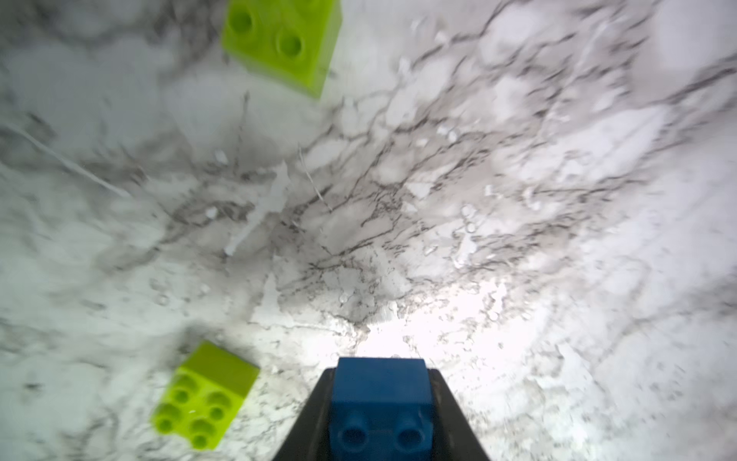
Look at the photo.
required jaw opening for the lime-green square brick at x=213, y=380 (centimetres) = 3
camera range to the lime-green square brick at x=213, y=380 (centimetres) = 11
the blue brick at x=382, y=410 camera distance (centimetres) = 7
